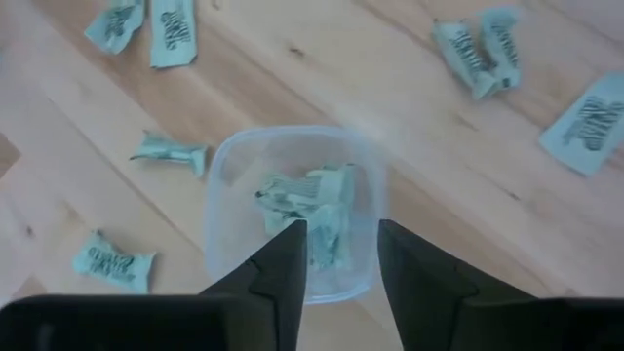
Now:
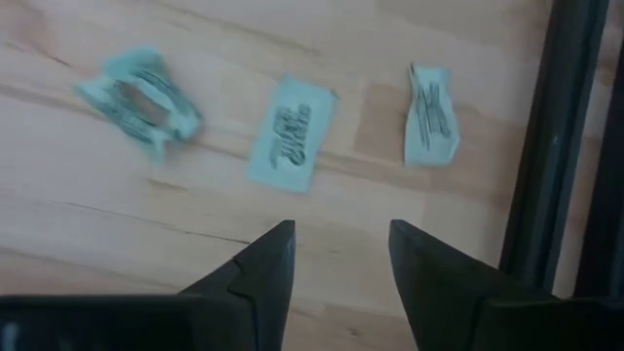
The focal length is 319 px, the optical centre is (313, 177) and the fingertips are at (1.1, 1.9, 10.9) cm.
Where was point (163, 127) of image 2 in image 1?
[492, 73]
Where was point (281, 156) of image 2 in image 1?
[576, 138]
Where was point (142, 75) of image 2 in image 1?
[496, 28]
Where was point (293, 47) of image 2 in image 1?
out of view
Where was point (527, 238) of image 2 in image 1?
out of view
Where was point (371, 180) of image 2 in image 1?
out of view
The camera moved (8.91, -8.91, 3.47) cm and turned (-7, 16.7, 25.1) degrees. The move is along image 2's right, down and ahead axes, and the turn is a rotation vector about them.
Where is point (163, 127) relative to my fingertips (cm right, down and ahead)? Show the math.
Match in image 1: (492, 73)
Lens distortion: small
Corrected for the turn = (492, 73) rotated by (7, -16.7, -25.1) degrees = (329, -5)
Shift in x = 329 − 163 = 166 px
Pixels from centre = 329 − 313 = 16 px
Depth = (focal length × move right − pixels from centre × move ahead) ÷ shift = (319 × 8.91 − 16 × 3.47) ÷ 166 = (2842.29 − 55.52) ÷ 166 = 2786.77 ÷ 166 = 16.8 cm
Right of the camera = (x − centre x) × depth ÷ focal length = (163 − 313) × 16.8 ÷ 319 = -7.9 cm
Down from the camera = (y − centre y) × depth ÷ focal length = (127 − 177) × 16.8 ÷ 319 = -2.6 cm
Offset = (right, down, depth) − fingertips = (-7.9, -2.6, 16.8) − (1.1, 1.9, 10.9) = (-9.0, -4.5, 5.9) cm
Is that point where the fingertips would close? no
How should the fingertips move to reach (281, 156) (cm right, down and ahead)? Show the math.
Match in image 1: (576, 138)
Lens distortion: small
Corrected for the turn = (576, 138) rotated by (7, -16.7, -25.1) degrees = (414, 30)
Shift in x = 414 − 281 = 133 px
Pixels from centre = 414 − 313 = 101 px
Depth = (focal length × move right − pixels from centre × move ahead) ÷ shift = (319 × 8.91 − 101 × 3.47) ÷ 133 = (2842.29 − 350.47) ÷ 133 = 2491.82 ÷ 133 = 18.7 cm
Right of the camera = (x − centre x) × depth ÷ focal length = (281 − 313) × 18.7 ÷ 319 = -1.9 cm
Down from the camera = (y − centre y) × depth ÷ focal length = (156 − 177) × 18.7 ÷ 319 = -1.2 cm
Offset = (right, down, depth) − fingertips = (-1.9, -1.2, 18.7) − (1.1, 1.9, 10.9) = (-3.0, -3.1, 7.8) cm
Is that point where the fingertips would close? no
